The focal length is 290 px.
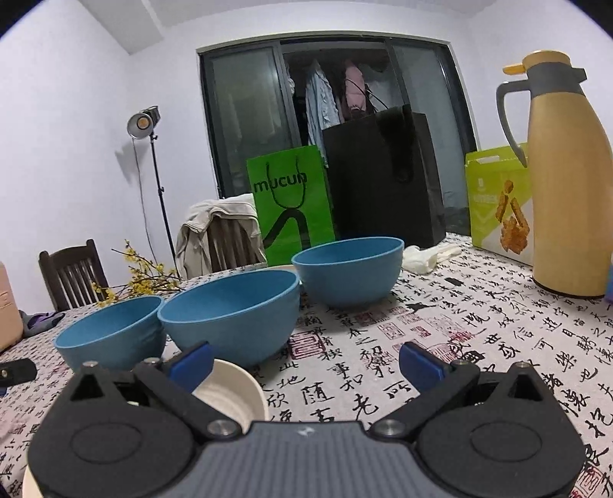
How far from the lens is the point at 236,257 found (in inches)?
55.72

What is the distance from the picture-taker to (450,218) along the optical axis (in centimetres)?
262.3

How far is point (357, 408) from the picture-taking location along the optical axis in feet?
0.621

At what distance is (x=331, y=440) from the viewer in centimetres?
5.2

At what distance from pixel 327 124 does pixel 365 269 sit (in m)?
2.630

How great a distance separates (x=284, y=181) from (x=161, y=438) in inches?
25.39

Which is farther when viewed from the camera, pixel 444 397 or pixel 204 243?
pixel 204 243

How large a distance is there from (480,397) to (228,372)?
6.67 inches

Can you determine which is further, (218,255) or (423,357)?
(218,255)

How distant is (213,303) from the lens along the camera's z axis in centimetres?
34.3

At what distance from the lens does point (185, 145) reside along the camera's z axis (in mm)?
1787

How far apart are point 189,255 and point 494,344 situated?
1.339 metres

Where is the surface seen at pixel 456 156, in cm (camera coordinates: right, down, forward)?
(146.7, -118.1, 234.7)

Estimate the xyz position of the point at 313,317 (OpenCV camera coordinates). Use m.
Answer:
(0.008, 0.053, 0.366)

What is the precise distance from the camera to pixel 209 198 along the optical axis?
1.957m

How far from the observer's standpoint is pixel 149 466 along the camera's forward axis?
38 mm

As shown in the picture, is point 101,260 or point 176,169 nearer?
point 101,260

